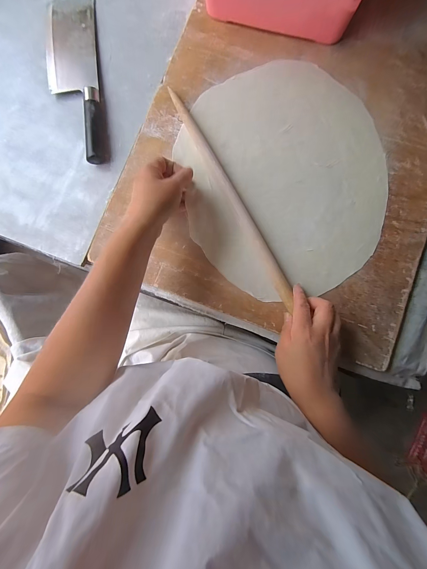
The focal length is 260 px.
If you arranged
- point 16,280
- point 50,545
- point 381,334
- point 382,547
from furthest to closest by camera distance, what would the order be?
point 16,280 > point 381,334 > point 382,547 > point 50,545

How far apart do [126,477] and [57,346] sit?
0.160m

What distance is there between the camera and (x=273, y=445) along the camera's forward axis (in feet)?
0.613

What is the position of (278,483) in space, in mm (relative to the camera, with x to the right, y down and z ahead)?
(41, 126, 163)

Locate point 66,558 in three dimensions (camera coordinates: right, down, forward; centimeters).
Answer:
(-5.8, 10.8, 10.1)

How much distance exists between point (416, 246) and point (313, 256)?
150 mm

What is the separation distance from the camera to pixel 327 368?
0.304 m

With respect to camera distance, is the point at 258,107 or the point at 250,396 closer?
the point at 250,396

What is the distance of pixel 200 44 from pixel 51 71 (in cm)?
24.1

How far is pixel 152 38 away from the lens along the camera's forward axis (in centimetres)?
41.8

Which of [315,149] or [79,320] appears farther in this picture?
[315,149]

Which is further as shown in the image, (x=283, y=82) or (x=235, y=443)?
(x=283, y=82)

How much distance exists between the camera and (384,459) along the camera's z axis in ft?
3.000

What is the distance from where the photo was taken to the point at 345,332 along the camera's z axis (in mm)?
367

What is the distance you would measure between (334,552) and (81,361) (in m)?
0.235

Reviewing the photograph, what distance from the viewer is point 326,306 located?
32.5cm

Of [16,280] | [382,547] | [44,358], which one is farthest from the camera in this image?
[16,280]

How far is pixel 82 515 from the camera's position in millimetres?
114

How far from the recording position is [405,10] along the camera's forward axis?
0.404 m

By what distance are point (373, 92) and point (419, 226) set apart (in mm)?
220

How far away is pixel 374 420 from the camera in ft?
3.105

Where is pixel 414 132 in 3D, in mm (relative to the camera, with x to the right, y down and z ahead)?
(309, -232, 394)

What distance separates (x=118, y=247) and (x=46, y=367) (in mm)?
133
